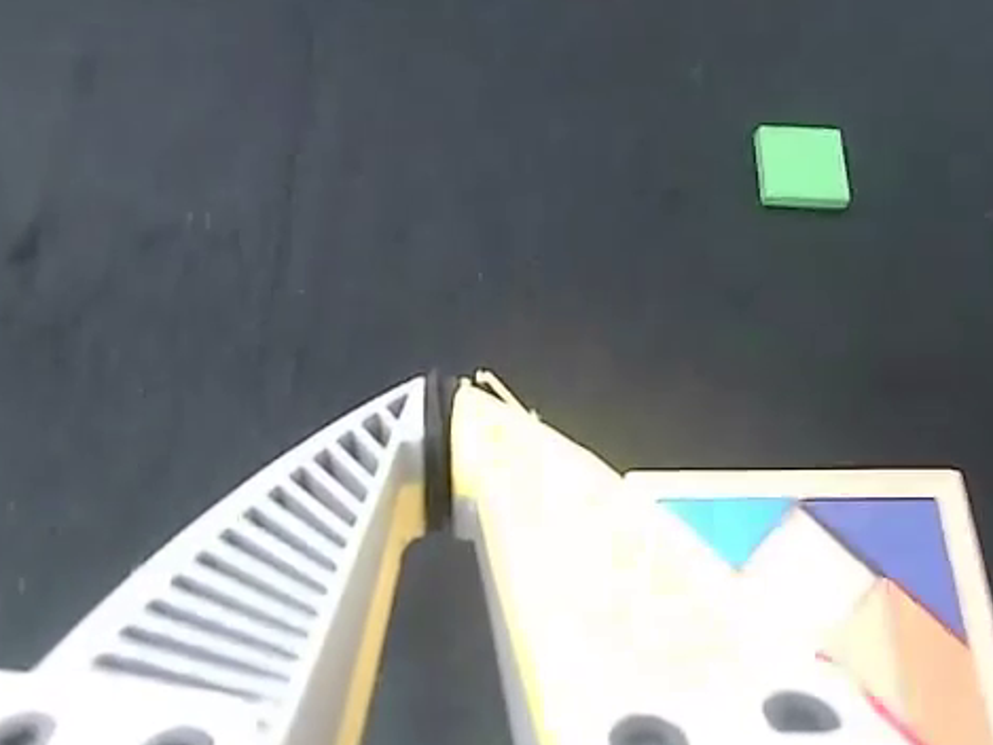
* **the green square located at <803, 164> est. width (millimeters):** 38
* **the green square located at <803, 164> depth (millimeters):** 415
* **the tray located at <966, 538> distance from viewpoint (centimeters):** 34.9
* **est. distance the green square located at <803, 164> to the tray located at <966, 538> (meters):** 0.159
